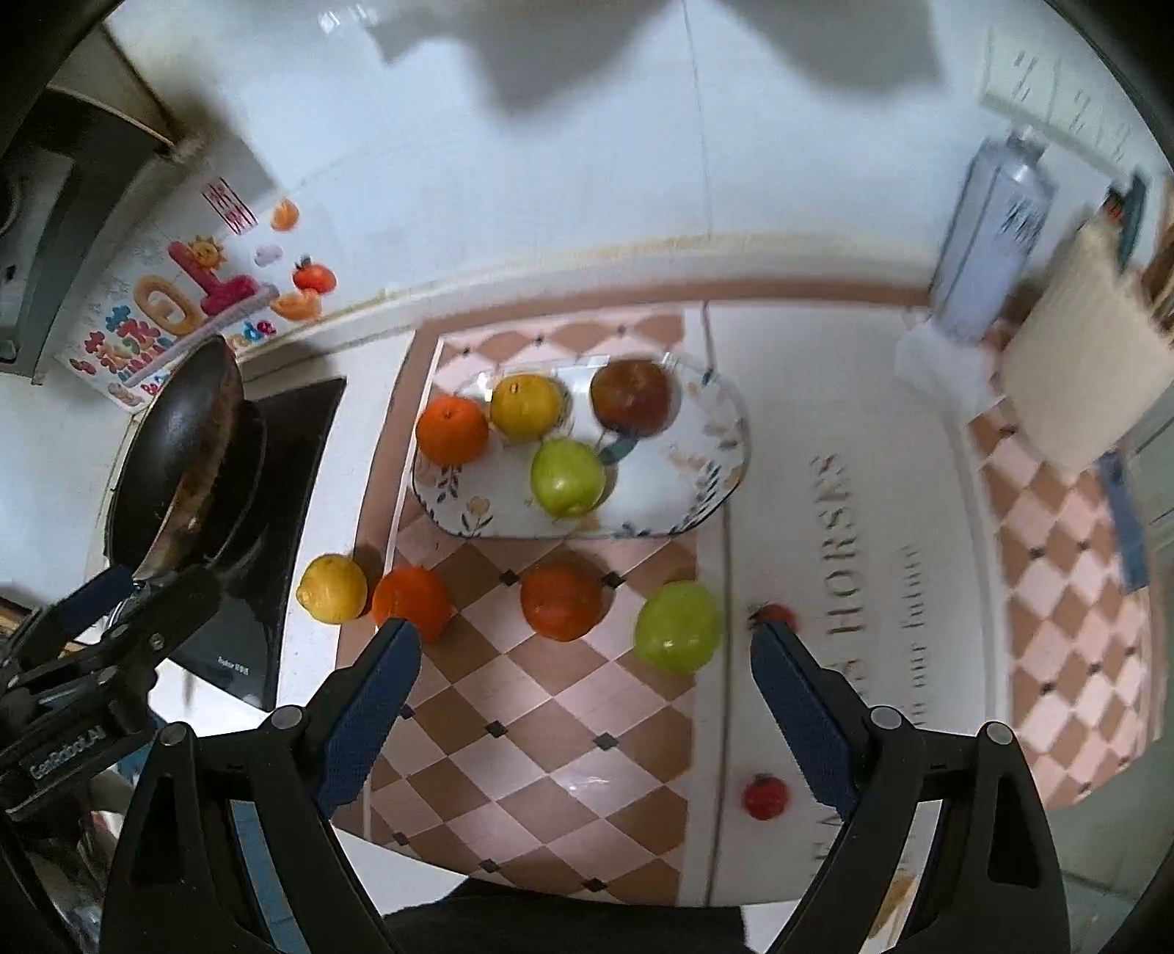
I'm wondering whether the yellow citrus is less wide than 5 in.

Yes.

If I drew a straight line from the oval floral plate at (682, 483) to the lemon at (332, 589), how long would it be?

Approximately 11.7 in.

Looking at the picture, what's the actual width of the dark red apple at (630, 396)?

I'd put it at 2.5 in.

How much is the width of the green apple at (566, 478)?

Close to 2.2 in.

